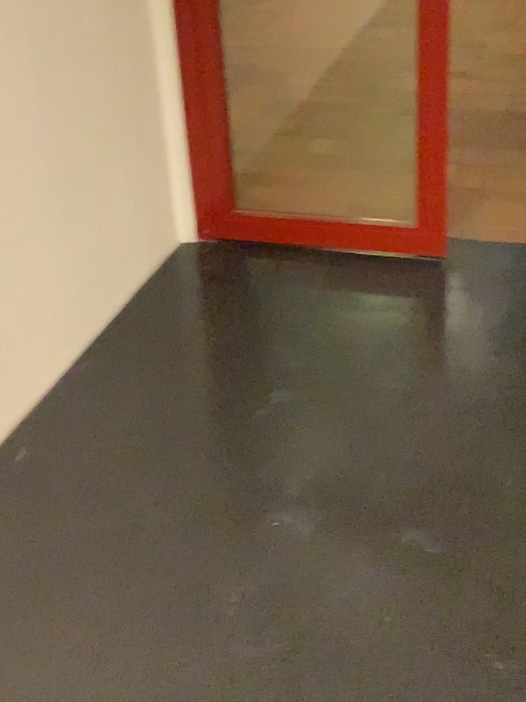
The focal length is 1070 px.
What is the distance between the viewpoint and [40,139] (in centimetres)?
254

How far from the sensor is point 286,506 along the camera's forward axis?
90.0 inches

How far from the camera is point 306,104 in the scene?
14.8 feet

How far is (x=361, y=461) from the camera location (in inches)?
94.5

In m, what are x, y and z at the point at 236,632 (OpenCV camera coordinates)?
(-0.05, 0.51, 1.99)

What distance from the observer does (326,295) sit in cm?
305

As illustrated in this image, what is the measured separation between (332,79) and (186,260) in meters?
1.87

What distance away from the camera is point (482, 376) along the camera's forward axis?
104 inches

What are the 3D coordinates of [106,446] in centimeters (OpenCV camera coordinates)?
(-36, 22, 251)

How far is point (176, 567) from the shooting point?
7.05ft

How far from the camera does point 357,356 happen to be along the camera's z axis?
9.09ft

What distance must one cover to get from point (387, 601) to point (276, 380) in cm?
80

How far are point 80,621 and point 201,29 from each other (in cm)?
180

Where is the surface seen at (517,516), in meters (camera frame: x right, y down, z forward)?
(0.52, 0.34, 2.20)

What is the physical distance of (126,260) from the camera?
3.08m
